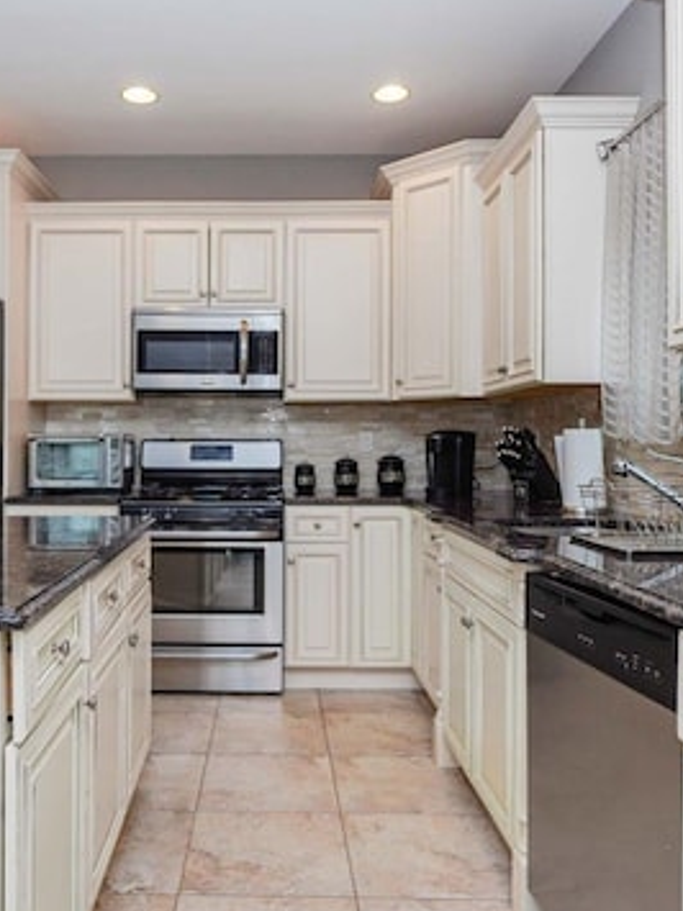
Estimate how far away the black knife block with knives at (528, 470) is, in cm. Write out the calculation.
Opposite edges: (504, 427), (555, 515)
Real size ~ 39.3 cm
Size in pixels = sqrt((555 - 504)**2 + (515 - 427)**2) = 102 px
Focal length ~ 800 px
Distance from the camera = focal length * real size / size in pixels = 800 * 39.3 / 102 = 308.2 cm
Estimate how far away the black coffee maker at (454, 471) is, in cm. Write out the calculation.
Opposite edges: (450, 429), (450, 506)
Real size ~ 35.4 cm
Size in pixels = 506 - 429 = 77 px
Distance from the camera = focal length * real size / size in pixels = 800 * 35.4 / 77 = 367.8 cm
